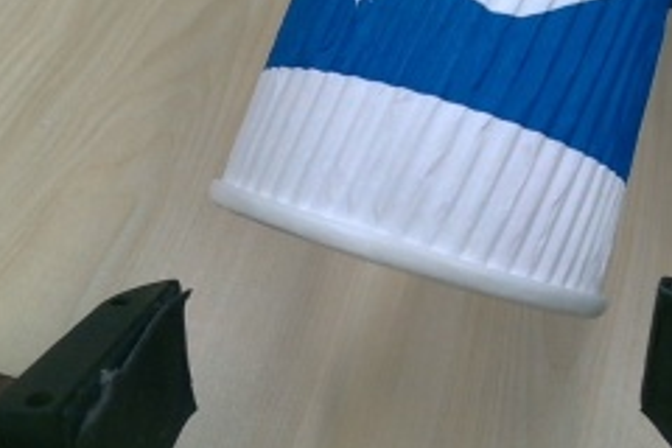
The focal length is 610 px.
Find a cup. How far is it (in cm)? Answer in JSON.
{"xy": [435, 152], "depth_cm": 8.3}
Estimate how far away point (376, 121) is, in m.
0.085
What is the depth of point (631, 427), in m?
0.199
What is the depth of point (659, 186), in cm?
24.8
